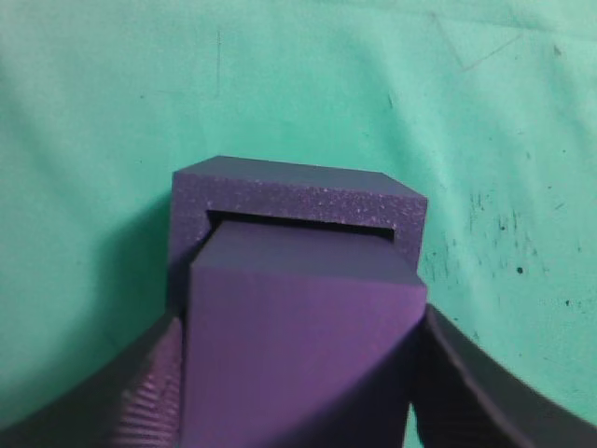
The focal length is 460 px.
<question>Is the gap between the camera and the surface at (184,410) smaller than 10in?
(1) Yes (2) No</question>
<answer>(1)</answer>
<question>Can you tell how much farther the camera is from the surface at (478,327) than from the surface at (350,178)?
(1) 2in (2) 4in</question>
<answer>(1)</answer>
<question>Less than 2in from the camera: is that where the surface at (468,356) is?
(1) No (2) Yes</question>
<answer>(1)</answer>
